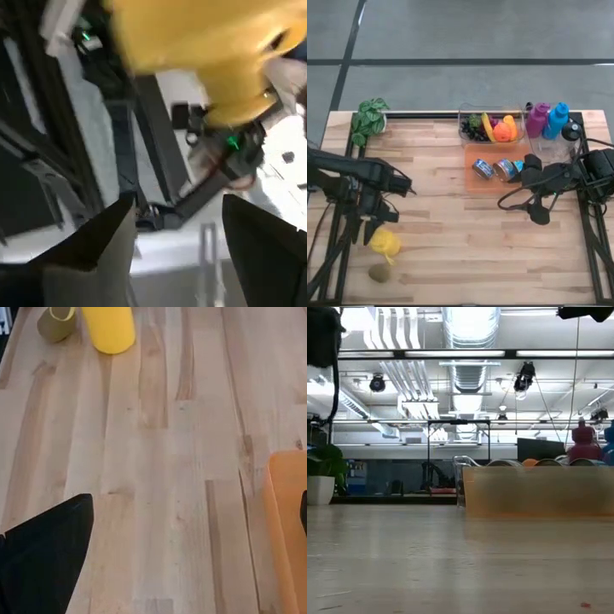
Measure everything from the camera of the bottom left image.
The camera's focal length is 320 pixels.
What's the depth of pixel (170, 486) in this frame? about 0.394 meters
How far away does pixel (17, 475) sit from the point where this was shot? about 0.425 meters
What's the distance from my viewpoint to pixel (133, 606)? about 0.334 meters
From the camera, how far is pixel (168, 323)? about 0.539 meters
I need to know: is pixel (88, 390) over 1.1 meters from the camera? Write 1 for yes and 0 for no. 0
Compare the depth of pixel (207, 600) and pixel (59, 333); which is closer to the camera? pixel (207, 600)
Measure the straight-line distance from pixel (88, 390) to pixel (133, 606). about 0.308 meters
